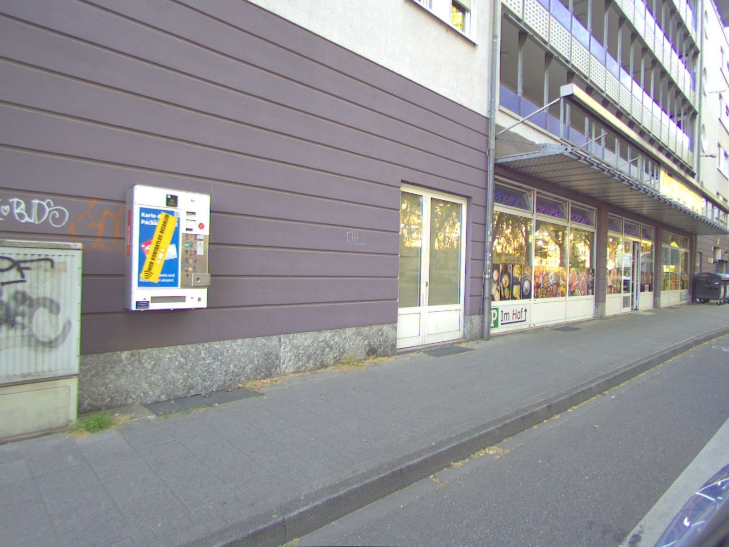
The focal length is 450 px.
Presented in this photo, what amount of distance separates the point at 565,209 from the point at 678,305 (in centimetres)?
1056

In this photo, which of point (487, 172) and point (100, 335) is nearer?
point (100, 335)

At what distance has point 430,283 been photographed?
24.4 ft

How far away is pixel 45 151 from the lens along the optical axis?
3456 mm

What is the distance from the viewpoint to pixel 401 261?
6817 millimetres

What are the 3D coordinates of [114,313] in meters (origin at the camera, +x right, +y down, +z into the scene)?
(-2.17, 0.34, 3.85)

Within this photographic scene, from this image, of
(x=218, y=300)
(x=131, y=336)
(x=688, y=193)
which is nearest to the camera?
(x=131, y=336)

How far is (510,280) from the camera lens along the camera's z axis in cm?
920

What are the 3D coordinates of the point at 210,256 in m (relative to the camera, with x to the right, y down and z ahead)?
(-1.54, -0.16, 4.46)

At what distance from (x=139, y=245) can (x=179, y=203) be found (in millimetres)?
506

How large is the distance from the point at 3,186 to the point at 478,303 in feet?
22.6

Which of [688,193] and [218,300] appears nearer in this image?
[218,300]

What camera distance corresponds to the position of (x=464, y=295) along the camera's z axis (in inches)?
317

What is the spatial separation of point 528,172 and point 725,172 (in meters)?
25.4

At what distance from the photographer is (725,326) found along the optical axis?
1220 cm

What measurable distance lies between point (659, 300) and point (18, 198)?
64.5 ft

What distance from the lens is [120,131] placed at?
3.84 m

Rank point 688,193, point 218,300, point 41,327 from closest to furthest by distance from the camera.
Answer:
1. point 41,327
2. point 218,300
3. point 688,193

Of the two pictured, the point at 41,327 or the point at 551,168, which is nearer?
the point at 41,327

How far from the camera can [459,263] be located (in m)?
8.00

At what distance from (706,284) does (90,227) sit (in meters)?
25.2

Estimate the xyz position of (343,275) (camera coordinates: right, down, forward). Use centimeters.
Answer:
(-27, 2, 581)

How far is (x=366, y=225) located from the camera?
238 inches
